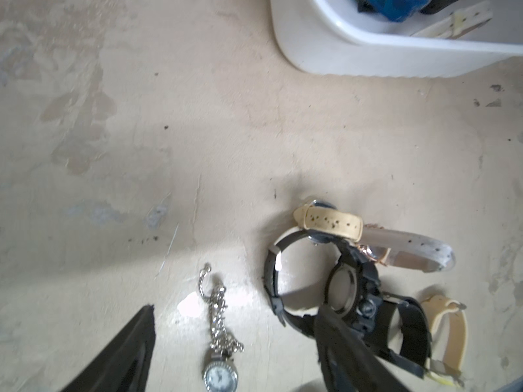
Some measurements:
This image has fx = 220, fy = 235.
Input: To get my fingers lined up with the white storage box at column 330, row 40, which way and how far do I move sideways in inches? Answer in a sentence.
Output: The off-center distance of the white storage box from the gripper centerline is 2 inches to the right.
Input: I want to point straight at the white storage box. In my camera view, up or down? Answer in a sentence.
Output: Pointing the TCP at the white storage box means moving it in the image up.
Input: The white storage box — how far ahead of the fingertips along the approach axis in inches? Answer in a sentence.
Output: Counting only the direction the gripper points, the white storage box is ahead of the jaw tips by 4 inches.
